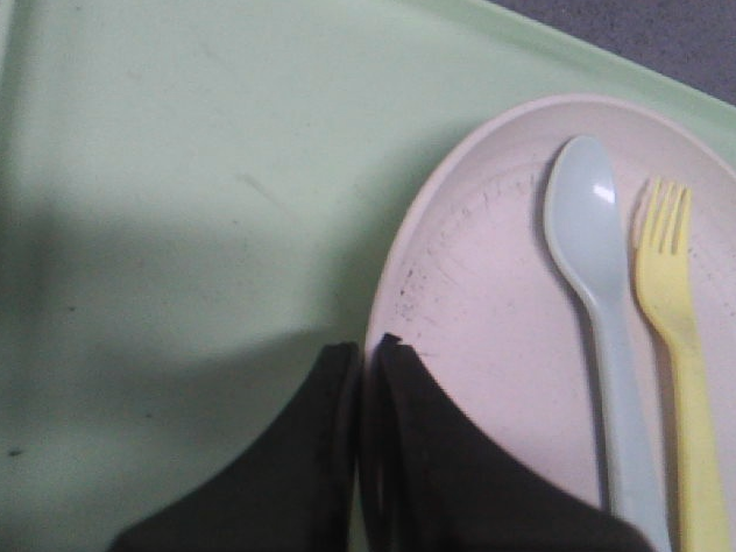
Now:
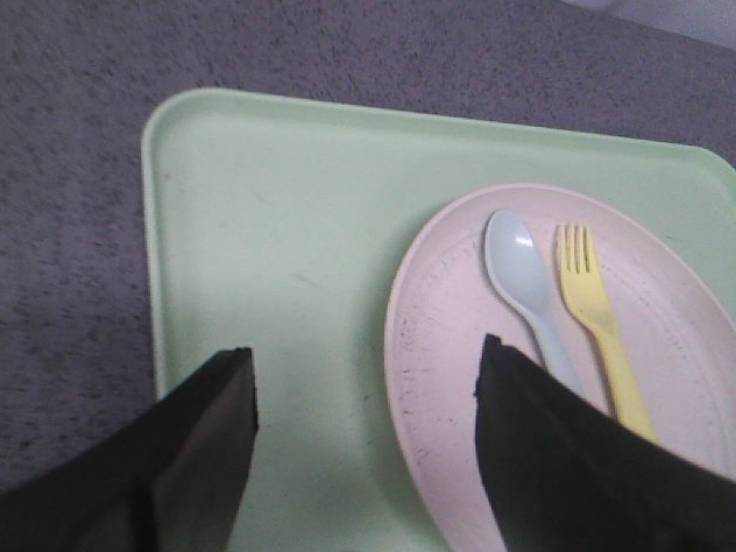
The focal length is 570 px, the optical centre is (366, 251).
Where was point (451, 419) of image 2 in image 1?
hidden
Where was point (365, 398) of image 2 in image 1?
hidden
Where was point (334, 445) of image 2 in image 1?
hidden
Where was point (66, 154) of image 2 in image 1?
out of view
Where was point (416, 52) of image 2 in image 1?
out of view
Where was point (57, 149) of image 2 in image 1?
out of view
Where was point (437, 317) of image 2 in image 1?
[453, 279]
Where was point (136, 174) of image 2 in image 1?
out of view
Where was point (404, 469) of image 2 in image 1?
hidden
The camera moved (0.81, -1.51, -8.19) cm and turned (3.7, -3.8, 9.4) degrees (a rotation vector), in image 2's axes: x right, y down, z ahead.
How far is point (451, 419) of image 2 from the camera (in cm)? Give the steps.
Match in image 1: hidden, so can't triangulate
Depth ≈ 23.2 cm
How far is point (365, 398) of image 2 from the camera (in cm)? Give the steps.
Match in image 1: hidden, so can't triangulate
Depth ≈ 22.3 cm
